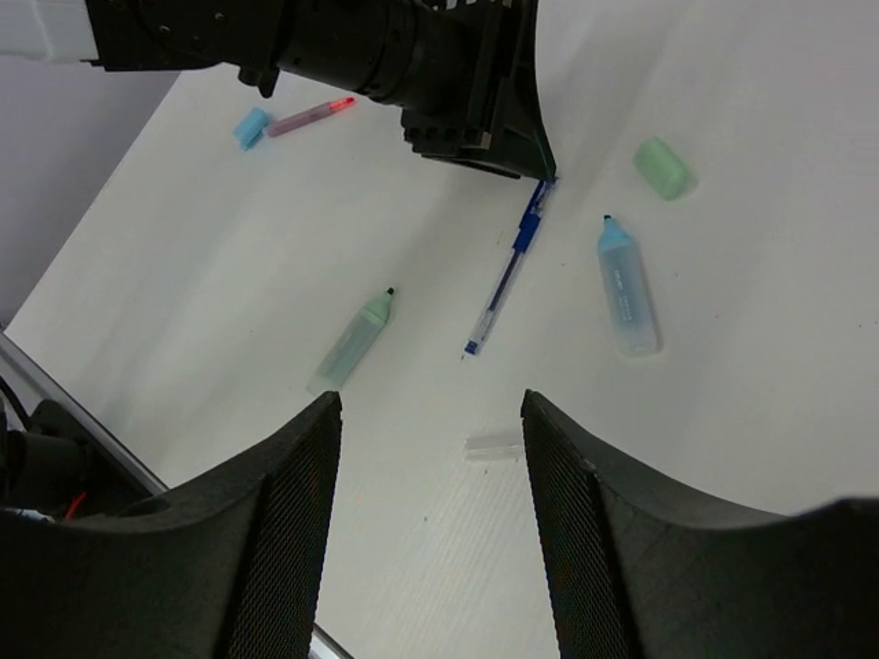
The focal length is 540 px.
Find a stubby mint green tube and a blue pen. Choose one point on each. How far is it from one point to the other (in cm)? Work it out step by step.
Stubby mint green tube: pixel (359, 337), depth ≈ 41.3 cm
Blue pen: pixel (536, 209), depth ≈ 40.2 cm
Difference across the image ≈ 16.5 cm
Depth difference = 41.3 - 40.2 = 1.1 cm
Distance = √(difference across the image² + depth difference²) = √(16.5² + 1.1²) = 16.5 cm
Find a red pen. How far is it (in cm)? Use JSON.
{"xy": [324, 110], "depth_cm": 52.8}
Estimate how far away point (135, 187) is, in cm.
62.2
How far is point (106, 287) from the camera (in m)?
0.577
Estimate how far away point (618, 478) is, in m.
0.088
